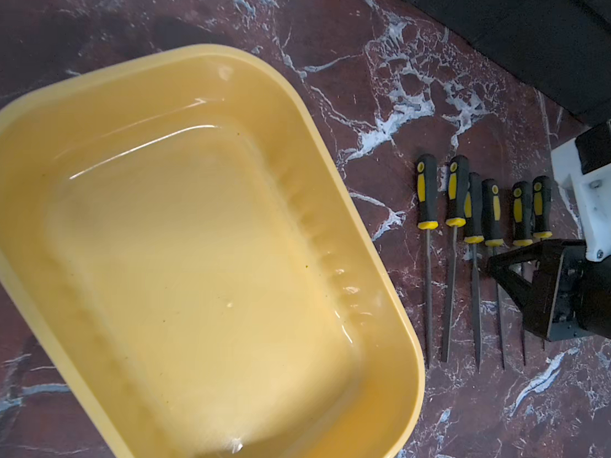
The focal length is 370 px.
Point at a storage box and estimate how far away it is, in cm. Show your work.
Location: (0, 178)
Edges: (68, 385), (352, 202)
Size in the image = √((352 − 68)² + (385 − 202)²) = 338 px
Actual size ≈ 16.5 cm
Depth = focal length × actual size ÷ size in the image = 370 × 16.5 ÷ 338 = 18.1 cm
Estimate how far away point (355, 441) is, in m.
0.246
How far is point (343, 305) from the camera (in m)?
0.285
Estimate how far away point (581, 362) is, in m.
0.426
